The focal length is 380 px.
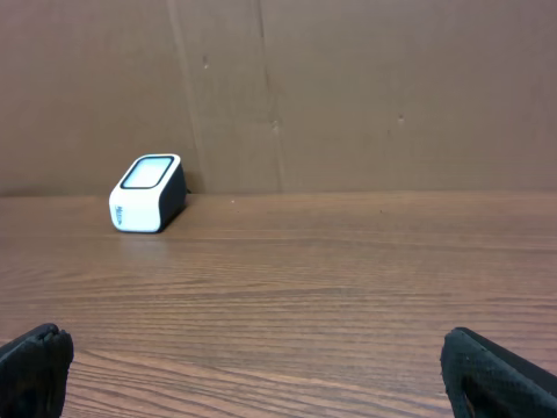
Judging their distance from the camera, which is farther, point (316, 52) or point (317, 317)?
point (316, 52)

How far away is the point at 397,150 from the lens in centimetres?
58.9

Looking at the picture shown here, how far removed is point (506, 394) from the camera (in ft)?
0.240

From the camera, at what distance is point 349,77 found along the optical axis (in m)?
0.557

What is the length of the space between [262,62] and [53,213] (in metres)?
0.482

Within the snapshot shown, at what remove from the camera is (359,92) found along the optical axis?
564 millimetres

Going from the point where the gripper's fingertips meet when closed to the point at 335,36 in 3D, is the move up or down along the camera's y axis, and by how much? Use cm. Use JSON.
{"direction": "up", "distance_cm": 28.0}

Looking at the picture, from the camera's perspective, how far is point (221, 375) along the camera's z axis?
12.51 inches

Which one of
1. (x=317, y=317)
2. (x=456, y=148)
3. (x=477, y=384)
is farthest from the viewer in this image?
(x=456, y=148)

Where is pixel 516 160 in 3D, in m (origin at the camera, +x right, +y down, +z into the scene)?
(0.345, -0.070, 0.556)

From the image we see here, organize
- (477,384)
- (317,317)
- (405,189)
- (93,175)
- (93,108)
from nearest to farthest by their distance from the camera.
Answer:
(477,384) < (317,317) < (405,189) < (93,108) < (93,175)

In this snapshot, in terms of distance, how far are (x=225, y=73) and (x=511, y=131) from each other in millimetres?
430

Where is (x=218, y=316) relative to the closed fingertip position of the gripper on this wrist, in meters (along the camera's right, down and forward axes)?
(-0.058, 0.076, 0.292)

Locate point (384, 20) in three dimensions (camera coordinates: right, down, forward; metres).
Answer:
(0.144, -0.257, 0.515)

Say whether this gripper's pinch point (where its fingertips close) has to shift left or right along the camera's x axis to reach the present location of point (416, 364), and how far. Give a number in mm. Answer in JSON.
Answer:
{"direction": "right", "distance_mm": 116}

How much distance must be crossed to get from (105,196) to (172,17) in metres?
0.370

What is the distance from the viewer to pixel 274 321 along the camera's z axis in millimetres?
372

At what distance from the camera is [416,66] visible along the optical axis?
1.745ft

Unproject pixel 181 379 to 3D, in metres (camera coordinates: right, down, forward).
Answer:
(-0.083, 0.145, 0.318)

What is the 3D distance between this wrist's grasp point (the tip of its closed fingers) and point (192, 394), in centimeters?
24.8

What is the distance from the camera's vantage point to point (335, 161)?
62.0cm

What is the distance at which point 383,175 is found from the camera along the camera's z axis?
24.07 inches

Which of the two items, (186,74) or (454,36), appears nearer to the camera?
(454,36)

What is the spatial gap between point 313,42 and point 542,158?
14.42 inches

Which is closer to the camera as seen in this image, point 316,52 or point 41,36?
point 316,52

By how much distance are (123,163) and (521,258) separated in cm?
66.3

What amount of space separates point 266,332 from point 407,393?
13.2cm
